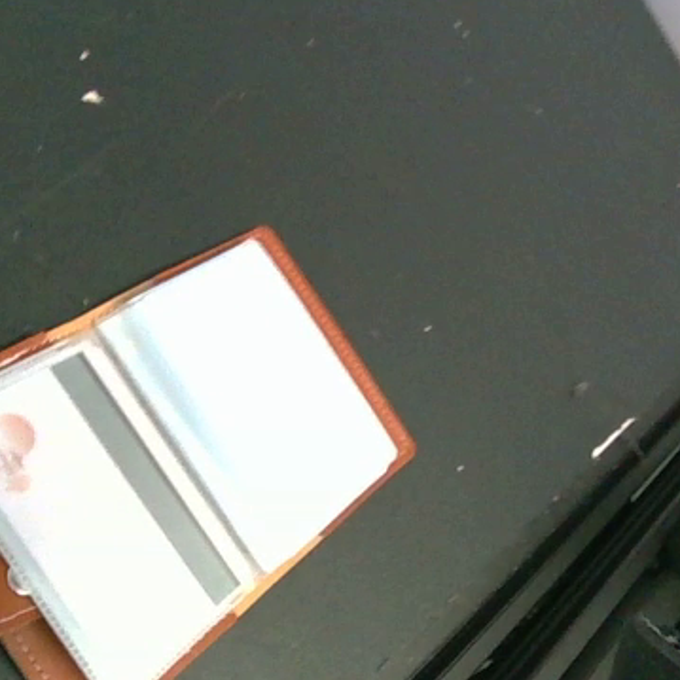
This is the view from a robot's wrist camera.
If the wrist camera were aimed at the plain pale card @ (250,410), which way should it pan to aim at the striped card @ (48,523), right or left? left
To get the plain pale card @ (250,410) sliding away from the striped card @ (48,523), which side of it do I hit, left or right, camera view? left
